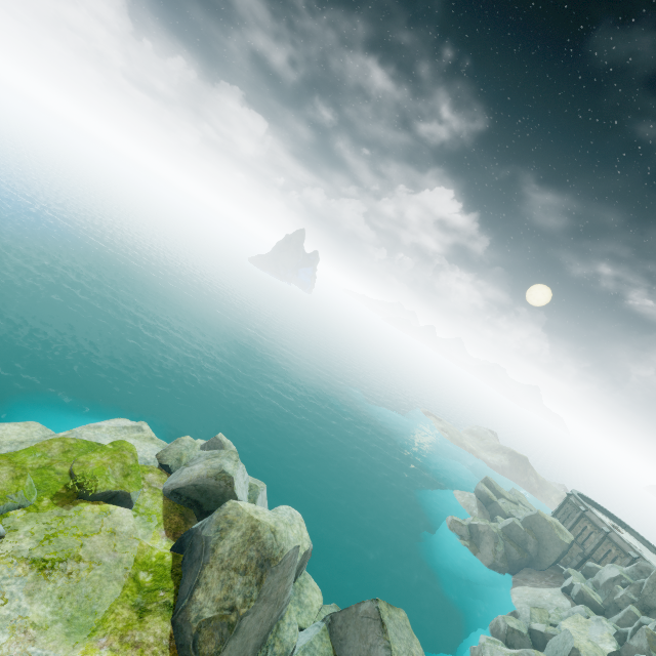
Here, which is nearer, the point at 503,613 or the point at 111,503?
the point at 111,503

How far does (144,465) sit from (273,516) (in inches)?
324

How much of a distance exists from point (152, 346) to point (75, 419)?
3617cm

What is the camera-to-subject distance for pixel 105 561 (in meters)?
11.8

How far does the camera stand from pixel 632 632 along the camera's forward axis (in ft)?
87.4

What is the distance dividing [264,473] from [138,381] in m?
21.0

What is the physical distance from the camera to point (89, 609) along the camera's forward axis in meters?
10.7

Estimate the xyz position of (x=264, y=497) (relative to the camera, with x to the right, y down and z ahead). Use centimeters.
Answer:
(-416, 1120, 2166)

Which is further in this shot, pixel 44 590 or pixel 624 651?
pixel 624 651

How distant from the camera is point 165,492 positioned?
16.9m

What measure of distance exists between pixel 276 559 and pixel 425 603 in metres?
36.9

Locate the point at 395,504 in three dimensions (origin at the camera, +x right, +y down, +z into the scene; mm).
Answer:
(11271, 29682, 55062)

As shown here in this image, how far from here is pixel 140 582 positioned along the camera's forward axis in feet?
39.8

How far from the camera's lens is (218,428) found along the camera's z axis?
1703 inches

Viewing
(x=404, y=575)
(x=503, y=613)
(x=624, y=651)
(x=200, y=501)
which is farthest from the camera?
(x=404, y=575)

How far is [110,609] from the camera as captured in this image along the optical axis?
35.2 ft

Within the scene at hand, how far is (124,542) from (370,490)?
51.9 metres

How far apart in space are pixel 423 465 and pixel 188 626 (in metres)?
66.5

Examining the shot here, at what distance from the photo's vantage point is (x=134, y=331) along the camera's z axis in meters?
60.1

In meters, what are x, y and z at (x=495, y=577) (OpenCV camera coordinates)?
(20.37, 30.34, 39.88)

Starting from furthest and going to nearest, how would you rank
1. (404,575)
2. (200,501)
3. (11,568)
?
(404,575)
(200,501)
(11,568)

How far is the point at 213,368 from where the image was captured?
67.8 m
